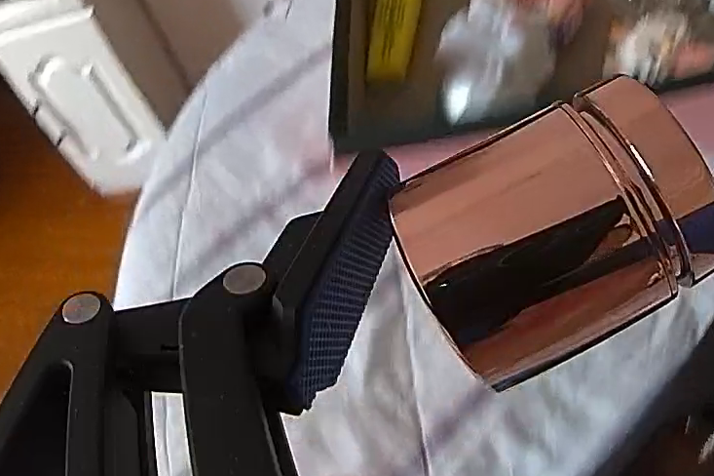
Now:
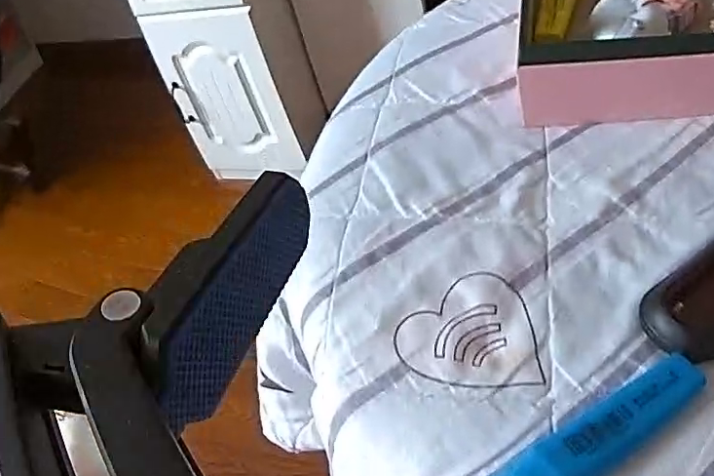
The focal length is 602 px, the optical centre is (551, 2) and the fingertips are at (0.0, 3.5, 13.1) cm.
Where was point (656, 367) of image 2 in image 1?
out of view
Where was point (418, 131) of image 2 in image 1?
[230, 249]
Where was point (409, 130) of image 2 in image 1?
[218, 248]
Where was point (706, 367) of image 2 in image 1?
out of view
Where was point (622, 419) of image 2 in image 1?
out of view
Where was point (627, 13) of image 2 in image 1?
[488, 45]
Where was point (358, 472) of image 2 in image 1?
out of view
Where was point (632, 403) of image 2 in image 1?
out of view
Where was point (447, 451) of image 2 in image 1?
out of view
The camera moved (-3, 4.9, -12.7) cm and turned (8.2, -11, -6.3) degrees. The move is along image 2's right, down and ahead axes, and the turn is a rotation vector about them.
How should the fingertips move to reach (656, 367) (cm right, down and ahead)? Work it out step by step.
In image 1: out of view, so can't triangulate
Depth by eye ≈ 21.0 cm
Right of the camera ≈ 4.3 cm
Down from the camera ≈ 14.8 cm
From the fingertips = (right, down, depth) - fingertips = (4.3, 14.8, 21.0) - (0.0, 3.5, 13.1) = (4.3, 11.3, 7.9) cm
Between the fingers? no
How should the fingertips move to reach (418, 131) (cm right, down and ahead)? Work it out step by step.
In image 1: (230, 249)
Lens distortion: too large to triangulate
Depth by eye ≈ 35.7 cm
Right of the camera ≈ -8.2 cm
Down from the camera ≈ 7.9 cm
From the fingertips = (right, down, depth) - fingertips = (-8.2, 7.9, 35.7) - (0.0, 3.5, 13.1) = (-8.2, 4.4, 22.6) cm
Between the fingers? no
